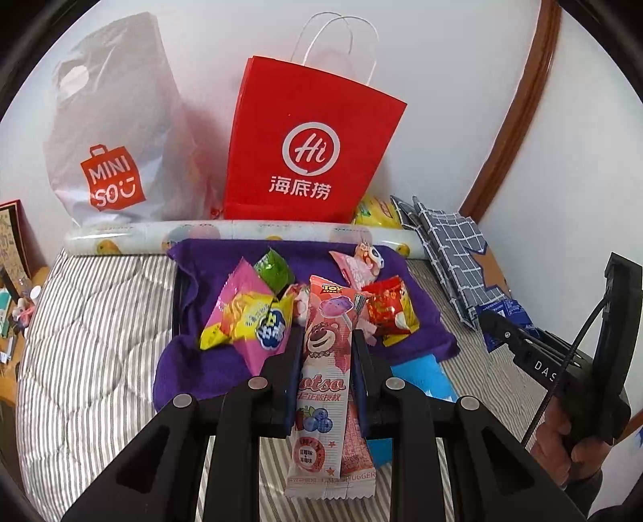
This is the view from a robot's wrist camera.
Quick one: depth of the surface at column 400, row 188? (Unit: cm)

57.7

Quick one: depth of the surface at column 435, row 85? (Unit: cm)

38.9

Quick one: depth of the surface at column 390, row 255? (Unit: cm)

41.3

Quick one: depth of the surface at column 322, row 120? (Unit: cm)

29.1

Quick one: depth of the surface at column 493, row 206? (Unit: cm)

61.5

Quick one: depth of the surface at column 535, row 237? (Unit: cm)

48.9

